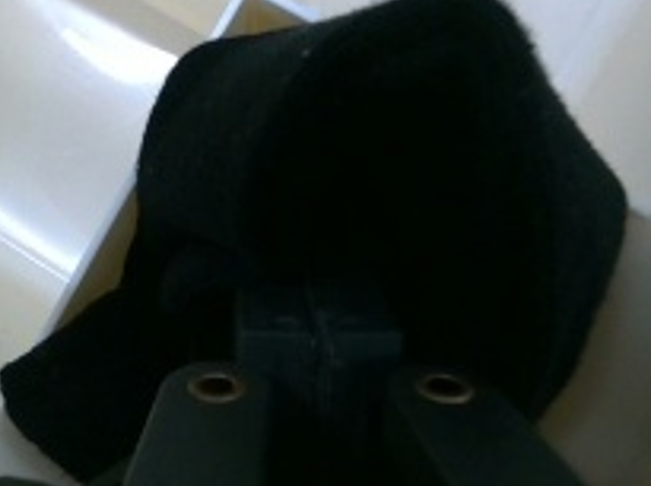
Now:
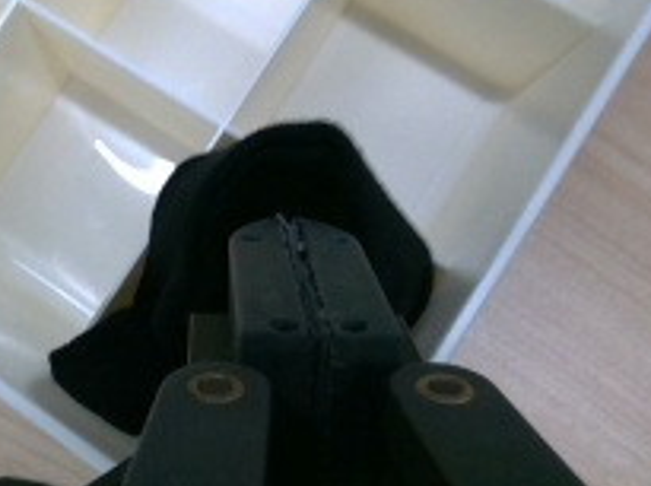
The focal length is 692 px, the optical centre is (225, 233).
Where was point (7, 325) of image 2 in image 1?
out of view
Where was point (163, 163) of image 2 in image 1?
[161, 58]
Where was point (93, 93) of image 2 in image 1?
out of view
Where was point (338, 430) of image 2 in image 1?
on the gripper
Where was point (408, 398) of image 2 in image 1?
on the gripper
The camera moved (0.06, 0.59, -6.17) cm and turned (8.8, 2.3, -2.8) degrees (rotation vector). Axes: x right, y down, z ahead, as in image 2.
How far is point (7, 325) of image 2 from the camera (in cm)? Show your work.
Same point in image 1: out of view, so can't triangulate
Depth by eye ~ 16.2 cm
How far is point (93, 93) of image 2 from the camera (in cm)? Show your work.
Same point in image 1: out of view, so can't triangulate
Depth by eye ~ 20.4 cm
